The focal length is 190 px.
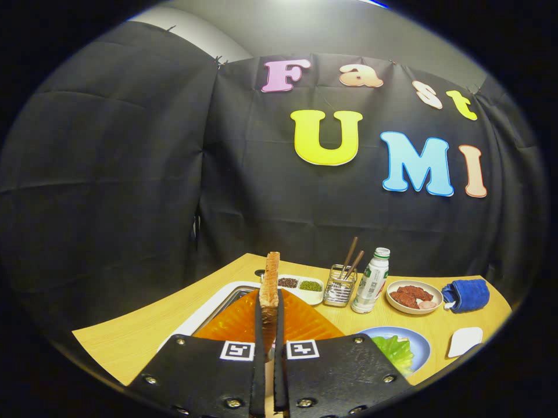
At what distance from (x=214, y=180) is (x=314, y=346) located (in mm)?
936

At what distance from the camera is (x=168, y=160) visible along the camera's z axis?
734mm

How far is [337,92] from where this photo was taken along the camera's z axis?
0.75 m

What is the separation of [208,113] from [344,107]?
2.308 feet

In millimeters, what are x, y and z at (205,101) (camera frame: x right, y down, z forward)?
(-385, -679, 821)

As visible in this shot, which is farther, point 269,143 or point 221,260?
point 221,260

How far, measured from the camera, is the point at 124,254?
58.0cm

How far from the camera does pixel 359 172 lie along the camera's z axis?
743 millimetres

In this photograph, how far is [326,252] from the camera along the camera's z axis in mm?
789

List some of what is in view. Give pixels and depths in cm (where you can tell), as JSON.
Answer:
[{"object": "blue plate", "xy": [417, 343]}, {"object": "white bottle", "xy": [372, 281], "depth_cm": 38.3}, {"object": "white tray", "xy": [215, 301], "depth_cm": 21.5}, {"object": "blue cloth", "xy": [466, 294]}]

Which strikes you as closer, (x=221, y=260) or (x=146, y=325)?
(x=146, y=325)

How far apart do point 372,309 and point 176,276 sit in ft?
3.01

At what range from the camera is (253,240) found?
34.20 inches

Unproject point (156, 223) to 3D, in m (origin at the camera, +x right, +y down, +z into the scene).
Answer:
(-0.546, 0.068, 0.722)

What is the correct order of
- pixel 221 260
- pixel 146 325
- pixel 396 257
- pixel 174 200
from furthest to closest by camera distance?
pixel 221 260 → pixel 174 200 → pixel 396 257 → pixel 146 325

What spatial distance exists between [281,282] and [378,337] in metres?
0.35

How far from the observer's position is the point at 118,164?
1.714 feet

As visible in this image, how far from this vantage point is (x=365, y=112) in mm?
716
